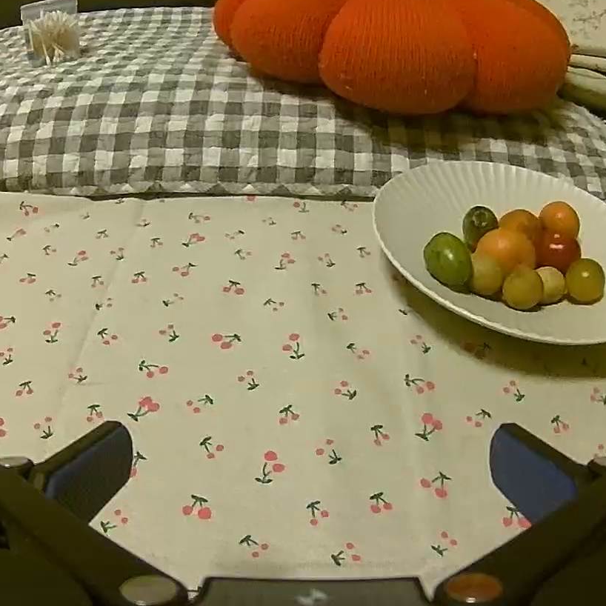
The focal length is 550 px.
### For the big orange pumpkin cushion at (414,38) to reach the green fruit at (447,256), which vertical direction in the image does it need to move?
down

### Which direction, right or left, gets the big orange pumpkin cushion at (414,38) over to the cherry-print cloth at (311,416)?
left

### hey, in this photo is the green fruit at (447,256) on the left or right side of the cherry-print cloth at (311,416)?
right

### Would the green fruit at (447,256) be narrow enough for fingers opened to 2.7 in?
yes

### If the cherry-print cloth at (311,416) stays put, which way does the white plate at (422,202) go to reach it, right or left?
left

### With respect to the picture, does the white plate at (422,202) head down or up to reach the big orange pumpkin cushion at (414,38)?
up

